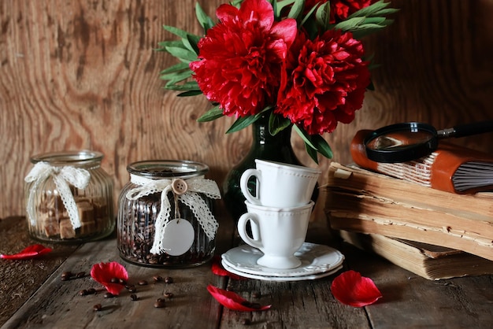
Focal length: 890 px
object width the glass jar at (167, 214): 10.9 centimetres
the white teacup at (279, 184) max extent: 8.0 centimetres
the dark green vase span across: 12.1 centimetres
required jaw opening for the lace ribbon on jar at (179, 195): 9.3 centimetres
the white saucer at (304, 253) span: 13.4 centimetres
